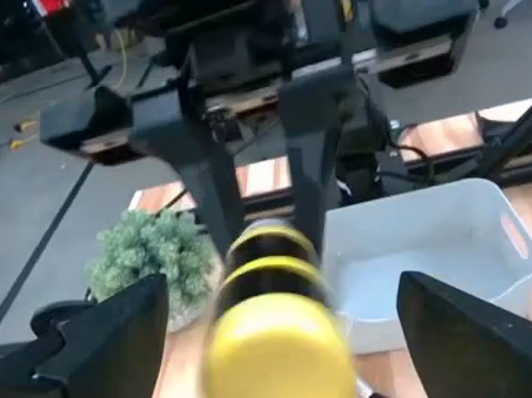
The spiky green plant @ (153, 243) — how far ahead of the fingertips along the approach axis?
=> 33.0 cm
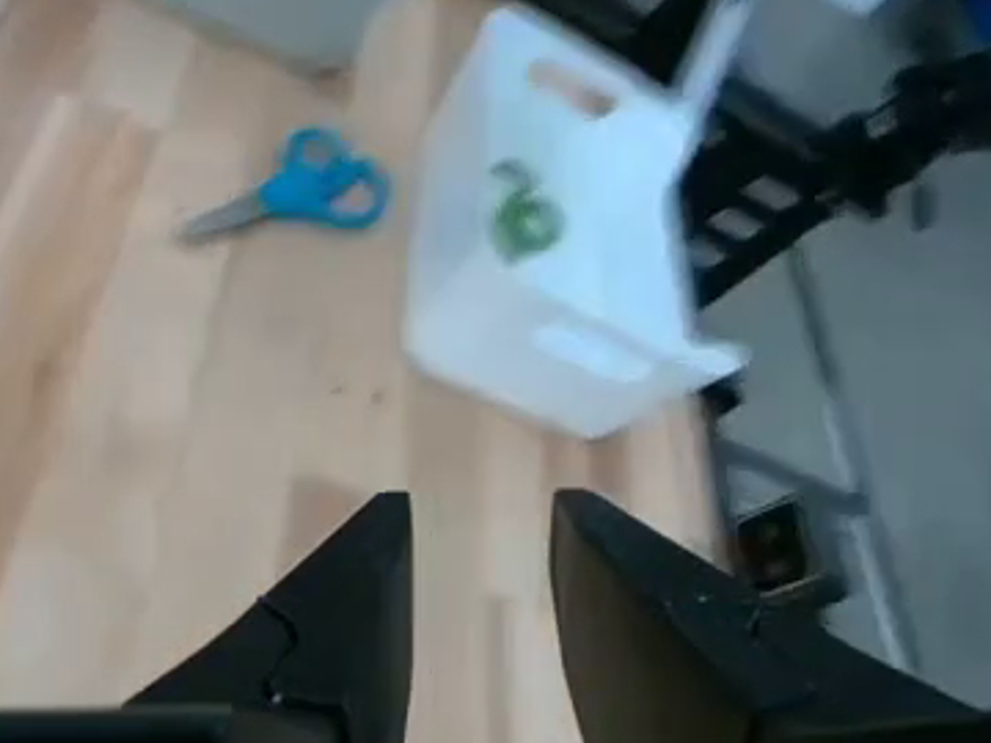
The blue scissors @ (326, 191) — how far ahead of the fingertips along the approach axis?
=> 33.8 cm
